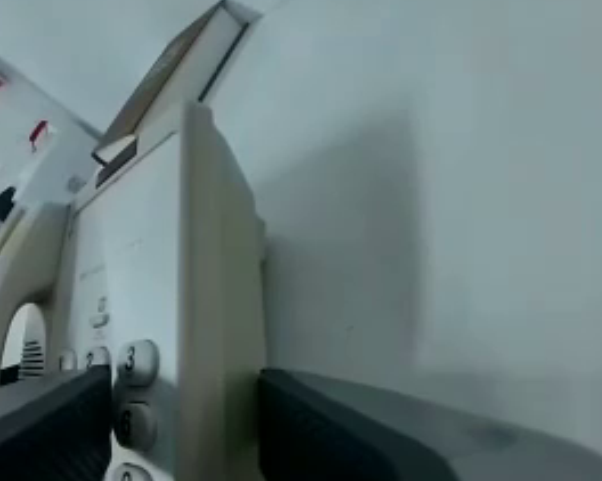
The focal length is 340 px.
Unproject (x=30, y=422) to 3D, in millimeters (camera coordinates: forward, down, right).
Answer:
(58, 44, -57)

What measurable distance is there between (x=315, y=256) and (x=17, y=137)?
1.02 m

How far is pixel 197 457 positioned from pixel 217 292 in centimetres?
5.1

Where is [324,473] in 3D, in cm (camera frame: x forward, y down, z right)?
(8.3, 5.9, 0.9)

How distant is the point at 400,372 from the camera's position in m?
0.11

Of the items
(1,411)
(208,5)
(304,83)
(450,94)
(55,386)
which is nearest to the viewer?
(1,411)

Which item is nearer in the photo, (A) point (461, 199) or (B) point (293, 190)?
(A) point (461, 199)

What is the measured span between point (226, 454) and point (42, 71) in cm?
94.0

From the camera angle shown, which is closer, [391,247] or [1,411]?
[1,411]

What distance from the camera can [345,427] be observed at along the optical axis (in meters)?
0.08

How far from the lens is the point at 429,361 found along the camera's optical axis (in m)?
0.11

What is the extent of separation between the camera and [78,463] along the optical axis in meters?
0.07

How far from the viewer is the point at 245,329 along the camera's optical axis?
0.12 m

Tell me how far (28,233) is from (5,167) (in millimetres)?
963

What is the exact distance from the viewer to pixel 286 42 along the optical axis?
0.953 ft

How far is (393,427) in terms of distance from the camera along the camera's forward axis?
0.08 metres

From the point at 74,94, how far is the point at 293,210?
83.2 cm

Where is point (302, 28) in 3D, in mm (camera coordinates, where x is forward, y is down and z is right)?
(282, -187, 11)

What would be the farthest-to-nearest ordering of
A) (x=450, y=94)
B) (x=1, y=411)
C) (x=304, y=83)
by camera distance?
(x=304, y=83), (x=450, y=94), (x=1, y=411)

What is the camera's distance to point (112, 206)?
127 millimetres

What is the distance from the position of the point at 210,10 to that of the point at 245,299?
1.301 feet

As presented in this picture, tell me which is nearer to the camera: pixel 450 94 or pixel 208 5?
pixel 450 94

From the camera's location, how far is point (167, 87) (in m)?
0.31
